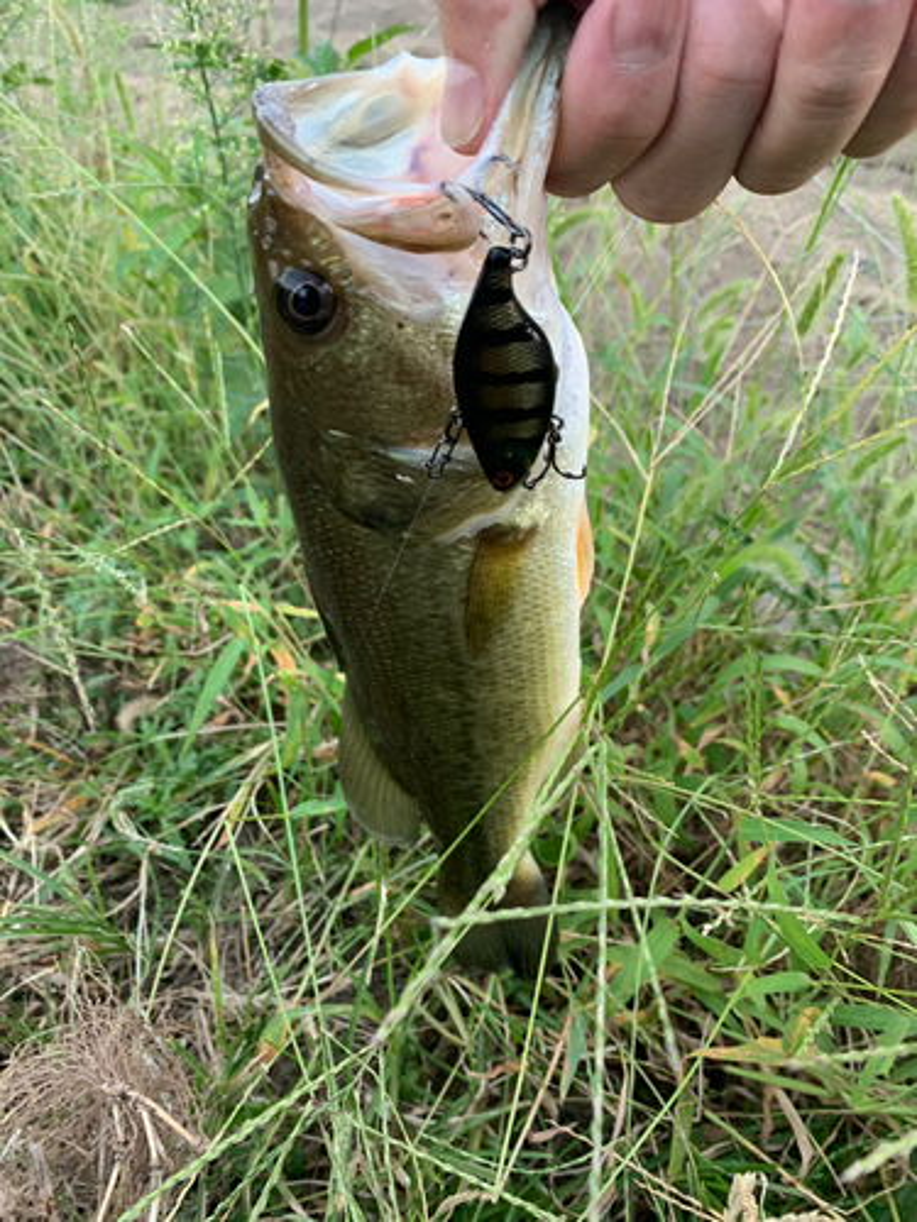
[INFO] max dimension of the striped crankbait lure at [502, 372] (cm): 7
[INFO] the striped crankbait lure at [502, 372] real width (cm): 2
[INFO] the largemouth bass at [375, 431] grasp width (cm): 7
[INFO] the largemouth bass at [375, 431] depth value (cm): 26
